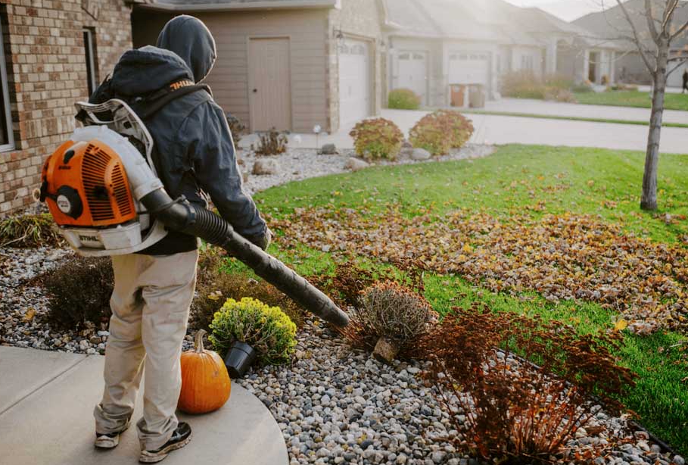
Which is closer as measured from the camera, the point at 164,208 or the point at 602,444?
the point at 164,208

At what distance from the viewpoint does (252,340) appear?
4.27 meters

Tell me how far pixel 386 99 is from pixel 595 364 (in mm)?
23961

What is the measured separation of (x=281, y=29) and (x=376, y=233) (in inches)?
438

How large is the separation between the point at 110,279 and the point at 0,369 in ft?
3.38

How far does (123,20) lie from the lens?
13.3m

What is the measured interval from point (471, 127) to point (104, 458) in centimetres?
1266

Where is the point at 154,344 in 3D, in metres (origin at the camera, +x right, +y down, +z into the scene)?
(-0.89, 0.53, 3.00)

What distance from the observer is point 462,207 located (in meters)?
9.06

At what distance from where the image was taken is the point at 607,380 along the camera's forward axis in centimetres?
299

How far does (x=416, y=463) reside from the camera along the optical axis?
10.7ft

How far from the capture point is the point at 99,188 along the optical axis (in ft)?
8.37

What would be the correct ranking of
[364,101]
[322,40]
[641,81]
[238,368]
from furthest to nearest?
[641,81], [364,101], [322,40], [238,368]

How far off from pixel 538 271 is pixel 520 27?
37.1 metres

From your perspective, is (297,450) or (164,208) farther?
(297,450)

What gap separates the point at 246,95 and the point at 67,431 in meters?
15.2

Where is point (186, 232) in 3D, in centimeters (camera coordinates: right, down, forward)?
(-70, 0, 284)

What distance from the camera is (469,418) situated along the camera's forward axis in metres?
3.11

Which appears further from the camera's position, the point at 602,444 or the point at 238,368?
the point at 238,368

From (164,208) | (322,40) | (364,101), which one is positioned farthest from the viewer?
(364,101)

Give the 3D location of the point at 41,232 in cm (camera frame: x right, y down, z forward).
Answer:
(-331, 0, 699)

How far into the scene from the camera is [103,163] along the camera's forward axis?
2.56m

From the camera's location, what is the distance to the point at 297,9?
16.9 meters
